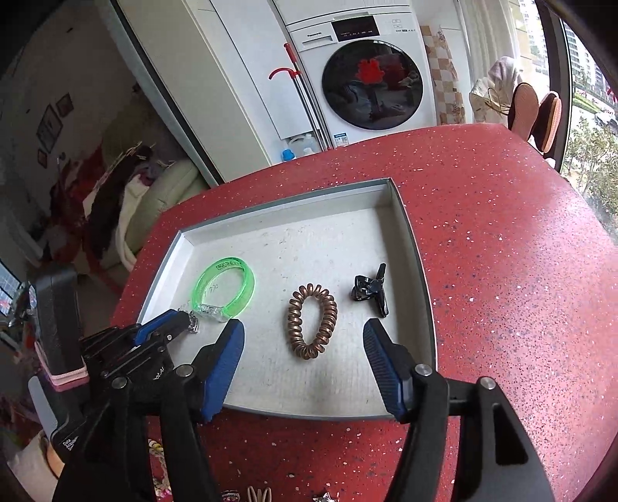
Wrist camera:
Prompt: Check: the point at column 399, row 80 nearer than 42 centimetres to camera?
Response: No.

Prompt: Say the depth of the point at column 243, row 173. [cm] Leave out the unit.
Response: 105.4

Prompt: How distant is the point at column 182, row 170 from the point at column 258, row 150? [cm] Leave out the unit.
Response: 37.6

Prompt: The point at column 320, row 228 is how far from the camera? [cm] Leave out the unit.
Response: 26.0

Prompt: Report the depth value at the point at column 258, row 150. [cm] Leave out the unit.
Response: 94.7

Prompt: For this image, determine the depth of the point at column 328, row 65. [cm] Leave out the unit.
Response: 80.6

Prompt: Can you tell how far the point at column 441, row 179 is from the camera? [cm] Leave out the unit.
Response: 24.4

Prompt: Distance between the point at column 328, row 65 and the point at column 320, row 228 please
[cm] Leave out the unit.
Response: 103.6

